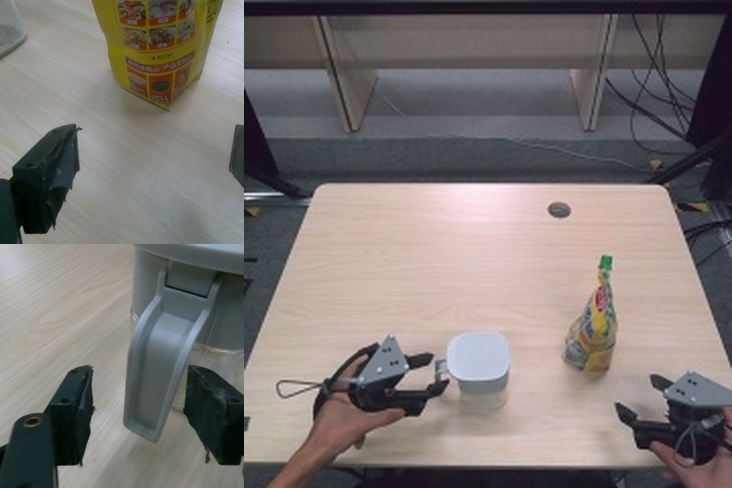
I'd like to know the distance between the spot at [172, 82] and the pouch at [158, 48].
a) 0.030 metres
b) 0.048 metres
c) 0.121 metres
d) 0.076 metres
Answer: a
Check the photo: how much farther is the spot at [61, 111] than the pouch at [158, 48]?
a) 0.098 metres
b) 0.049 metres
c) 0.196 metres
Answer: b
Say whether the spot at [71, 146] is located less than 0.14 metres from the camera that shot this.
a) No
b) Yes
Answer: b
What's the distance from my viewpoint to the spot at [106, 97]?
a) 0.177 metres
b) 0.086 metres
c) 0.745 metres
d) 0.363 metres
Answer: a
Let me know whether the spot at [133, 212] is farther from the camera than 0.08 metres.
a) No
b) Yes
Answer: b
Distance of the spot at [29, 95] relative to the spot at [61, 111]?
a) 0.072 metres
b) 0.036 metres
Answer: b
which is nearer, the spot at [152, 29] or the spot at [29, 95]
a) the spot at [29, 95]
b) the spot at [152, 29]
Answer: b
